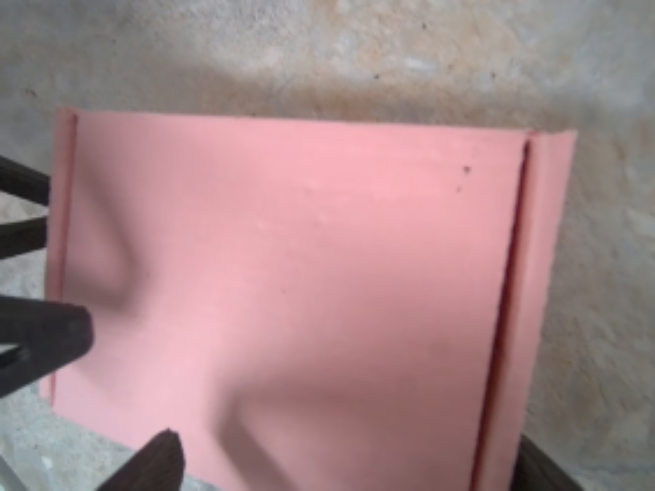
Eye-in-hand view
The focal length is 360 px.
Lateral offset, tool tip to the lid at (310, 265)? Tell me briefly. Should be 5 mm left.
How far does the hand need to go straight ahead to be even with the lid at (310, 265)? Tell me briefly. 21 mm or so.
